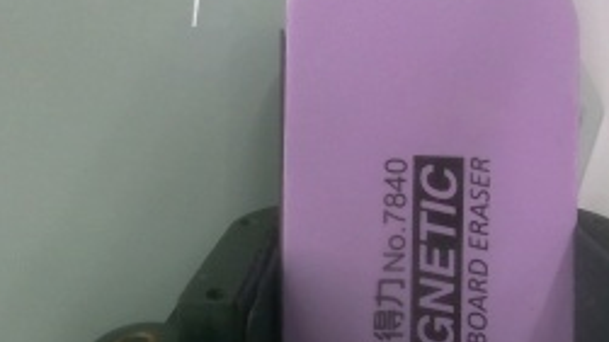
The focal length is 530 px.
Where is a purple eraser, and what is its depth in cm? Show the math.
Pixel: (435, 54)
Endpoints: (282, 232), (571, 232)
Size in the image = 571 - 282 = 289 px
Actual size ~ 4.4 cm
Distance = focal length * actual size / size in the image = 530 * 4.4 / 289 = 8.1 cm
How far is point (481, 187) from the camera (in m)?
0.080
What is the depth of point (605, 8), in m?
0.241
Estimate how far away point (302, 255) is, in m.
0.078
